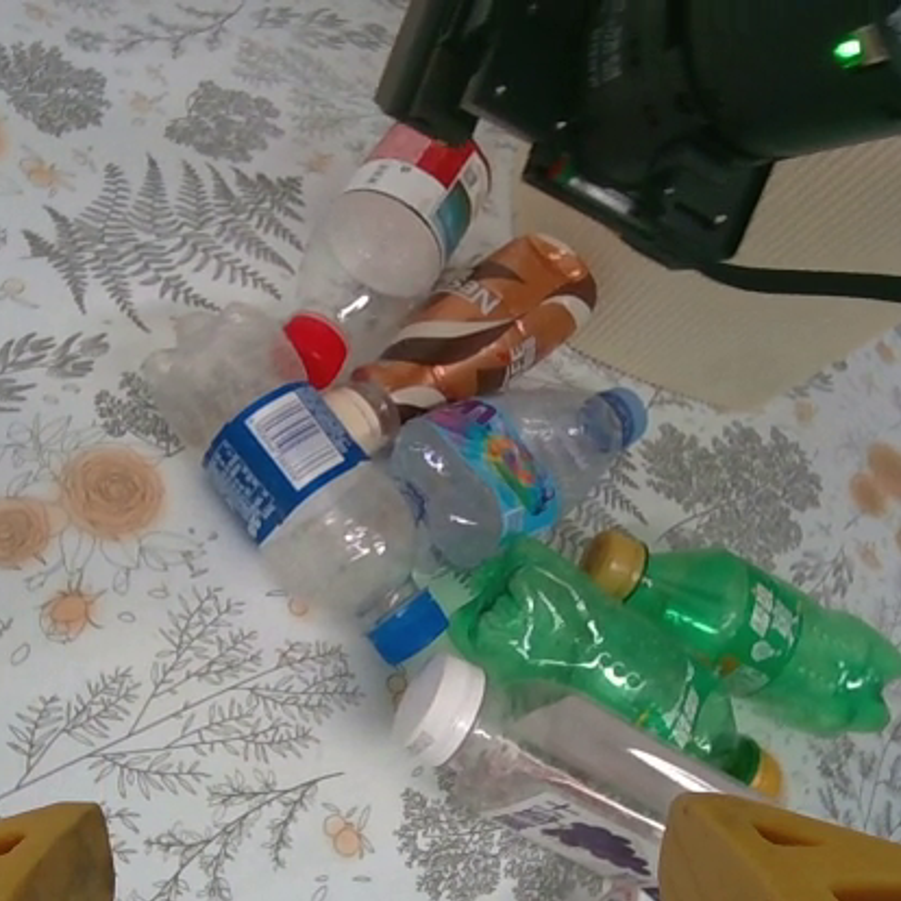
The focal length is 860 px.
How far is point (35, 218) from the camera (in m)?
0.39
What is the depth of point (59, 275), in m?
0.38
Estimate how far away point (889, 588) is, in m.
0.52
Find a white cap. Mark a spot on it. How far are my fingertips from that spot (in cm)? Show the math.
Where the fingertips would meet: pixel (386, 841), depth ≈ 9.3 cm
White cap: pixel (438, 708), depth ≈ 30.3 cm
Ahead = object depth − fingertip depth = 30.3 − 9.3 = 21.0 cm
Right of the fingertips ≈ 2.3 cm
Down from the fingertips ≈ 3.1 cm
Straight-line distance = √(ahead² + right² + down²) = √(21.0² + 2.3² + 3.1²) = 21.4 cm
